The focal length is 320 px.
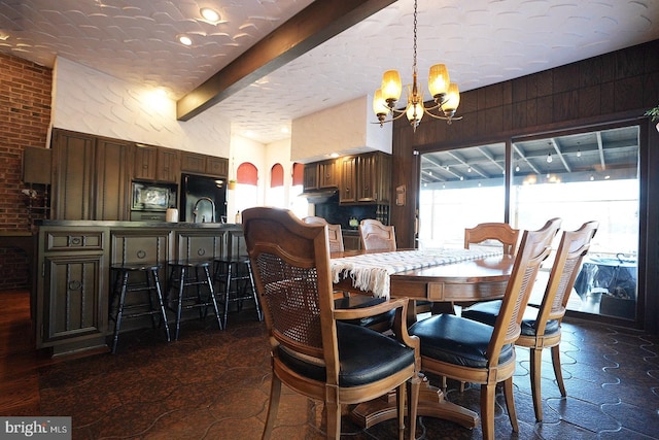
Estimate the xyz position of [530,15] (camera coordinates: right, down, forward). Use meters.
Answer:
(1.87, -1.89, 2.93)

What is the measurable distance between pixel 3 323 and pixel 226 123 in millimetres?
4440

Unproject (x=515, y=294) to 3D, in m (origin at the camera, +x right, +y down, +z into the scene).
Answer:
(0.77, 0.31, 1.31)

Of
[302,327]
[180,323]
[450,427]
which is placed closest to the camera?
[302,327]

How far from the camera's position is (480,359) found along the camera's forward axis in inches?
53.4

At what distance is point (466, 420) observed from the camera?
162 cm

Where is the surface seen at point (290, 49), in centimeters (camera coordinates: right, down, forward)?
(-38, -167, 311)

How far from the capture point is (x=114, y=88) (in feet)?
15.8

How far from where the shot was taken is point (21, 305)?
3.92 metres

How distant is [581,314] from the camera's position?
368 centimetres

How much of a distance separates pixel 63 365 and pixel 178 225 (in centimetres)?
135

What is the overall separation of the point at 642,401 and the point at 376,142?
4058 millimetres

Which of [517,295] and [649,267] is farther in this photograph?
[649,267]

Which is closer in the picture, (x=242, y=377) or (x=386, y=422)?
(x=386, y=422)

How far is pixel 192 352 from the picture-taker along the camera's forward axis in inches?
98.9

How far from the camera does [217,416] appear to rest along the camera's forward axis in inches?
66.7

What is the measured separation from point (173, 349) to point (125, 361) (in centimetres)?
33

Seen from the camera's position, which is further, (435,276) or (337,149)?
(337,149)

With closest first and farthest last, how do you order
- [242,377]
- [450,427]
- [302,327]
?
[302,327]
[450,427]
[242,377]

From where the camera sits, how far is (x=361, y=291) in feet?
4.75

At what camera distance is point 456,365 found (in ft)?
4.54

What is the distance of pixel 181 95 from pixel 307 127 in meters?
2.15

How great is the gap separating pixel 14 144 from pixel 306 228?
6224 mm
